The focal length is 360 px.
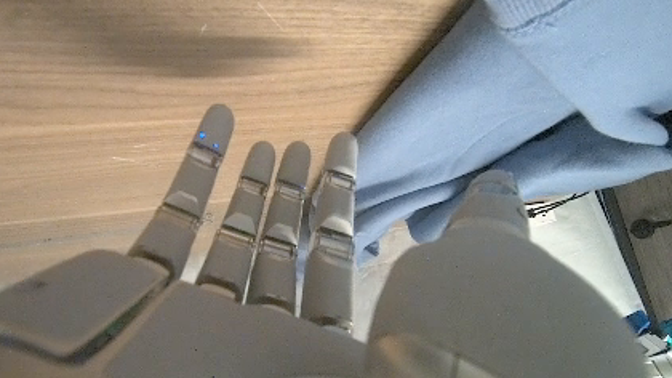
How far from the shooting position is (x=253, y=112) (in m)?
0.246

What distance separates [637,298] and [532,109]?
2.941ft

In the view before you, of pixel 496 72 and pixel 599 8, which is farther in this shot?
pixel 496 72

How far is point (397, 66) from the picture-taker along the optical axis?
0.239 metres

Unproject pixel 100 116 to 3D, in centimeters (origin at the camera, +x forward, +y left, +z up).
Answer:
(20.7, 14.4, 4.1)

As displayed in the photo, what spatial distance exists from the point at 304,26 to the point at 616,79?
0.159 m

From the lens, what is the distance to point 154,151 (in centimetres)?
26.0

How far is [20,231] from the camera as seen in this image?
34.8cm

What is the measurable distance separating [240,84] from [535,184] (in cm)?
30.1

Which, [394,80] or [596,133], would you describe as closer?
[394,80]

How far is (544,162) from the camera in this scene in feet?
1.151

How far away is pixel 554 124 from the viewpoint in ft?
1.145

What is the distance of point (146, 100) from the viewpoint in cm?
20.4

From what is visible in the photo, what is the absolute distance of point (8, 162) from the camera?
0.226 meters

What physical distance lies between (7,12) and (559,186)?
17.05 inches

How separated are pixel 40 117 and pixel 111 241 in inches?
12.39

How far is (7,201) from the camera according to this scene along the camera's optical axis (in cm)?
27.8

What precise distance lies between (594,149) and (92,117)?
38.4cm

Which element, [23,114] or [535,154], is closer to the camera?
[23,114]

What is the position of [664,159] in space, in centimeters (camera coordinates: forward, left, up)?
(31.9, -26.1, 2.0)

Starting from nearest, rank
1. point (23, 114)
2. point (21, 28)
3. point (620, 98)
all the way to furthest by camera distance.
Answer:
point (21, 28) → point (23, 114) → point (620, 98)

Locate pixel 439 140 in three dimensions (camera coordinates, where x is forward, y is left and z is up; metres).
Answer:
(0.322, -0.087, 0.037)

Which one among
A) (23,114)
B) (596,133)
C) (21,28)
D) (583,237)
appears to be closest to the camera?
(21,28)
